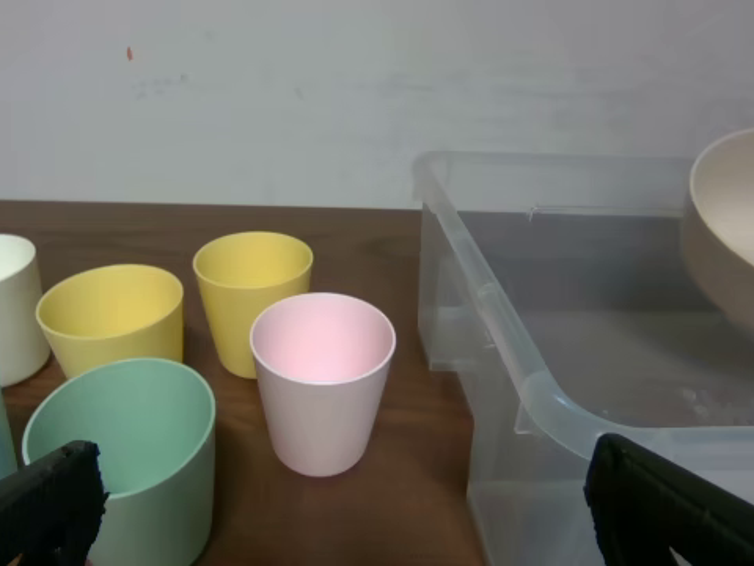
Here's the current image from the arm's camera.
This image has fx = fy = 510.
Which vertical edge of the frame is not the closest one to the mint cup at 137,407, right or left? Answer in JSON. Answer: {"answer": "right"}
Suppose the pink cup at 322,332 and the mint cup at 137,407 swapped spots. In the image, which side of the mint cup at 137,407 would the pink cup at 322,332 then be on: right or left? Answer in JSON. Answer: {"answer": "left"}
